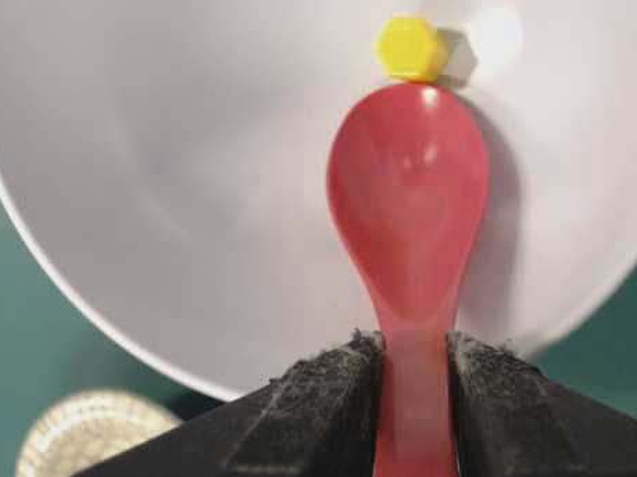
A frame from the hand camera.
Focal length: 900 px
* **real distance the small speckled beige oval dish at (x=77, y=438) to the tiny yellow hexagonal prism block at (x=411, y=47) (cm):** 13.9
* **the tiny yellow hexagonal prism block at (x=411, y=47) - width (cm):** 1.8
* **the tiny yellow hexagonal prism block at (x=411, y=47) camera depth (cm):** 21.6
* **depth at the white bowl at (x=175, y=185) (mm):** 224
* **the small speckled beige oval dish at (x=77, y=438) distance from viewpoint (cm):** 24.8
